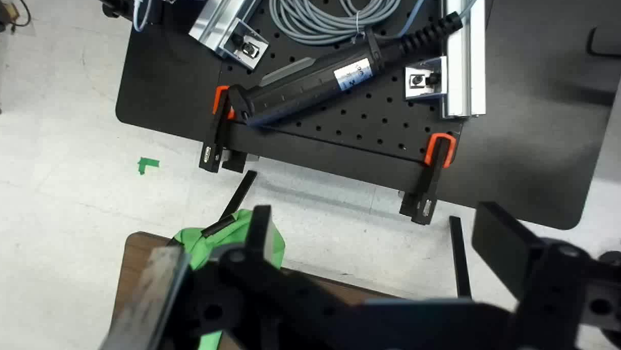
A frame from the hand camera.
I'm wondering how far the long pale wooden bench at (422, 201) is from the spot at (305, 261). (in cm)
This image doesn't seem to have a long pale wooden bench in it.
Give me the depth of the spot at (229, 117). (in cm)
47.7 cm.
Order the spot at (2, 213) and the spot at (169, 36) by distance to the camera: which is closest?
The spot at (169, 36).
How far back from the lens is the black bench at (536, 134)? (in cm)
44.0 cm.
